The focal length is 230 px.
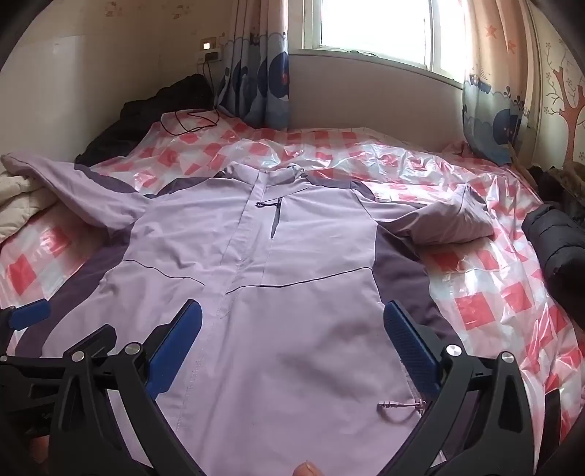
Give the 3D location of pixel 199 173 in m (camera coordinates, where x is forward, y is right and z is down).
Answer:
(0.594, -0.263, -0.191)

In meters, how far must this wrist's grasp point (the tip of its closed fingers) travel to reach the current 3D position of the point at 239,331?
0.102

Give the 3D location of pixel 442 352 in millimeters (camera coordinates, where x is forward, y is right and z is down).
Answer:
(62, 55, 41)

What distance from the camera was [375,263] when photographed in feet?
0.902

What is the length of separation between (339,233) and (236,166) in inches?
13.14

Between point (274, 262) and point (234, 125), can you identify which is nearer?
point (274, 262)

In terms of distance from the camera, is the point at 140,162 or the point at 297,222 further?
the point at 140,162

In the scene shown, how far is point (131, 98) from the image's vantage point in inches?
27.39

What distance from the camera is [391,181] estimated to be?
0.617 m

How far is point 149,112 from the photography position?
58.9 centimetres

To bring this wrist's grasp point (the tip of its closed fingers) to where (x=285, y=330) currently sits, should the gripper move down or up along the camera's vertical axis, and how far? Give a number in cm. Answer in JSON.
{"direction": "down", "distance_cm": 4.9}

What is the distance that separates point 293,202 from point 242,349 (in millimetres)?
310

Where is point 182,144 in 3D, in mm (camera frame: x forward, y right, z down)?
(624, -353, -308)

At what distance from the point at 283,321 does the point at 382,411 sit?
130mm

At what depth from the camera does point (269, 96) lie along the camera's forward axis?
77.7 cm

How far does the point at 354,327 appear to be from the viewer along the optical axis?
8.08 inches

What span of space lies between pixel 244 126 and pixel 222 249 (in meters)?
0.681

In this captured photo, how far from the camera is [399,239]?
0.322 m

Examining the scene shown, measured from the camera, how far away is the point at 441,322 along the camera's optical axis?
0.207 m

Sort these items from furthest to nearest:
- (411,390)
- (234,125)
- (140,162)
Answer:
(234,125) → (140,162) → (411,390)

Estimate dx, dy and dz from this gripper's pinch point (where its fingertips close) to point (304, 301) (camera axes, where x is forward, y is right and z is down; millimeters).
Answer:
(101, 12, 28)

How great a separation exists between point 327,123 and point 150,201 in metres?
0.796

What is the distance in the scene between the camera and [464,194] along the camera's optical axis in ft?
1.419

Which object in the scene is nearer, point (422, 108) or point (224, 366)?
point (224, 366)

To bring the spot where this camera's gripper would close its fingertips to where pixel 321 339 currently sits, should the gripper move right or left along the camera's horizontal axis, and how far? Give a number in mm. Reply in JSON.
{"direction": "right", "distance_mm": 27}

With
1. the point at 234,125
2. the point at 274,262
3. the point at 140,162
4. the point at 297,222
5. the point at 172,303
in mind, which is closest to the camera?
the point at 172,303

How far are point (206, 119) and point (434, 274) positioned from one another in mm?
852
